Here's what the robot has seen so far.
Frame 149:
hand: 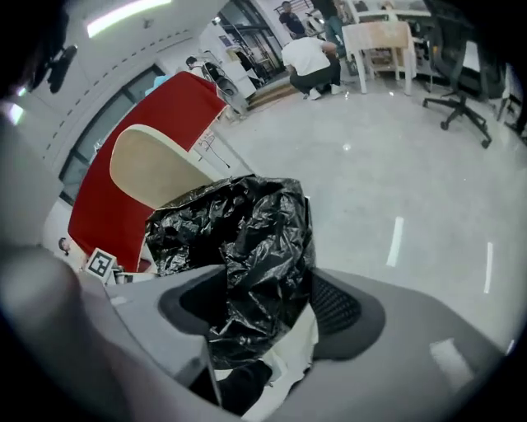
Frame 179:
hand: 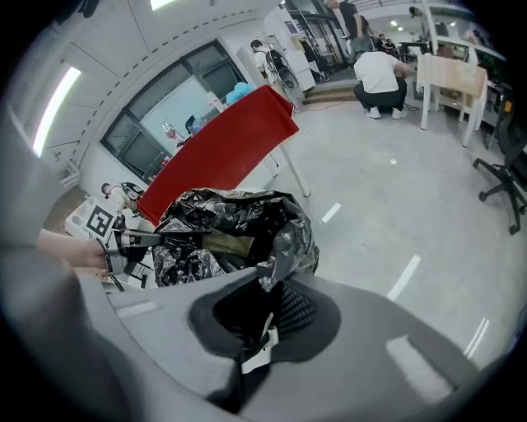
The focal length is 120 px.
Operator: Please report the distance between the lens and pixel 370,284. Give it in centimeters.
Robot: 45.5 cm
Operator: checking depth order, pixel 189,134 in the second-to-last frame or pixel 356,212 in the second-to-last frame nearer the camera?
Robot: pixel 189,134 in the second-to-last frame
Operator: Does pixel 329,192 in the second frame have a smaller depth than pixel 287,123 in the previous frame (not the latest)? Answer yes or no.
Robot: yes
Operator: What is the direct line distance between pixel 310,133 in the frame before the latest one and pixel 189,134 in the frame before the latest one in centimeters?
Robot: 90.9 cm
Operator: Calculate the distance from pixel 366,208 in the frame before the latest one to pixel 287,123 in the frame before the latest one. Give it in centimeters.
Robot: 124.3 cm
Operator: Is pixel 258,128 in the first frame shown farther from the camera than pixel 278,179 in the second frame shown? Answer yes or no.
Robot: yes
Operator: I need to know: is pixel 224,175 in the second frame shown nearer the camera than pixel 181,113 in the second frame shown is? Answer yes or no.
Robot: yes
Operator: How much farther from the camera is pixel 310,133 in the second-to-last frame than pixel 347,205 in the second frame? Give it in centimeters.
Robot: 16.1 cm
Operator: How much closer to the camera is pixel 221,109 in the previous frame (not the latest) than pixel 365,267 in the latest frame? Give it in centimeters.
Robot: 8.7 cm
